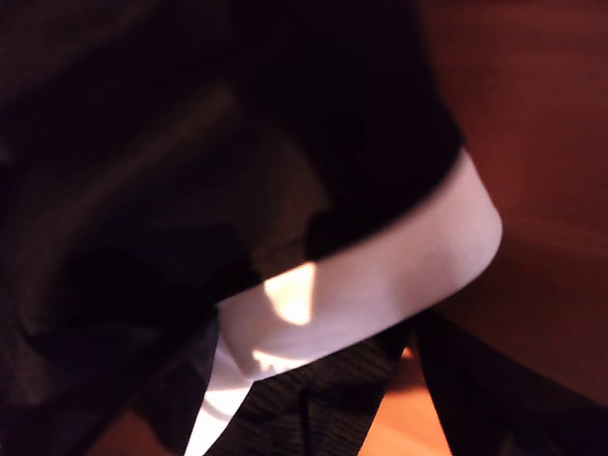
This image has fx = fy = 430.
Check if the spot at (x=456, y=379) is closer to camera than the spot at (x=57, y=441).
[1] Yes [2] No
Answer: [2] No
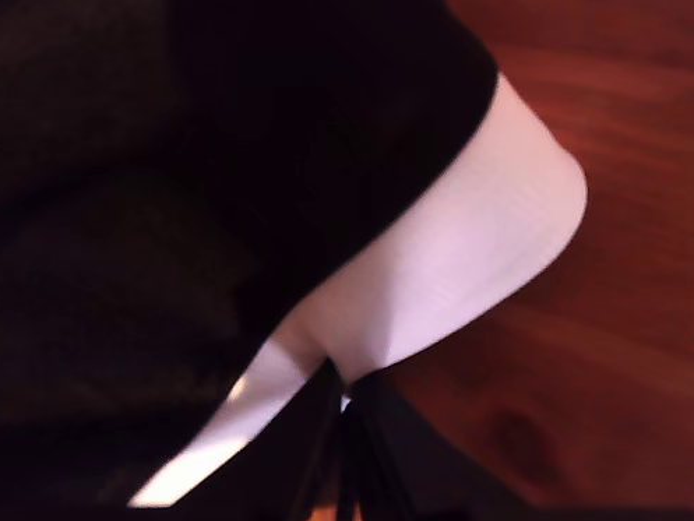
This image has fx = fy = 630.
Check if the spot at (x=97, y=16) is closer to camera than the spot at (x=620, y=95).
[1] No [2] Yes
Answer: [1] No
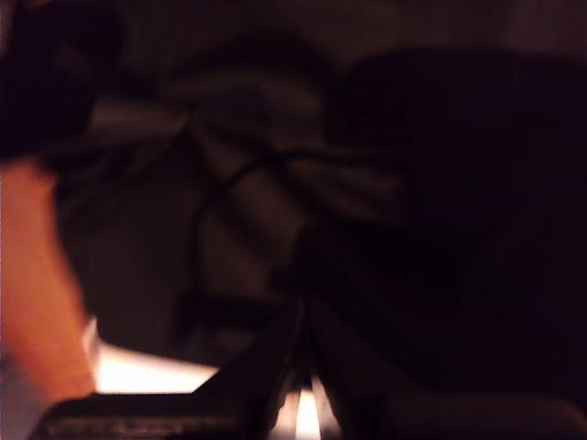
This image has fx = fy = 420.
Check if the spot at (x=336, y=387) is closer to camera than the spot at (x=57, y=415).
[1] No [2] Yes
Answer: [1] No
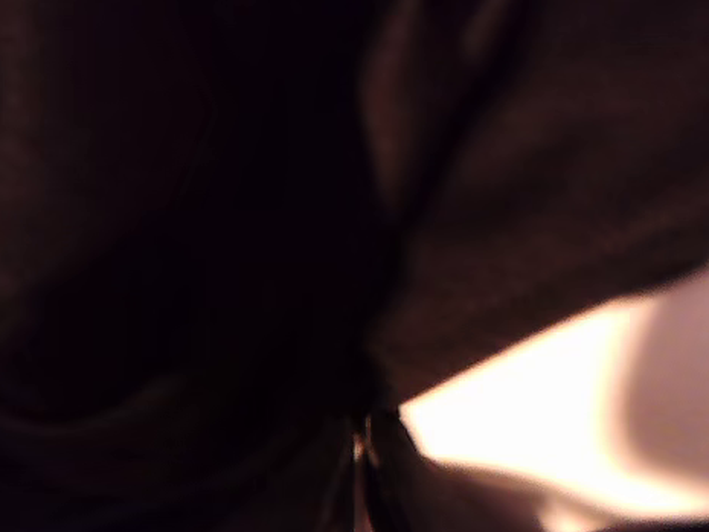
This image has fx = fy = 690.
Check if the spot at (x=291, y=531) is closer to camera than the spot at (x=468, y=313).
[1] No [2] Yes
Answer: [2] Yes
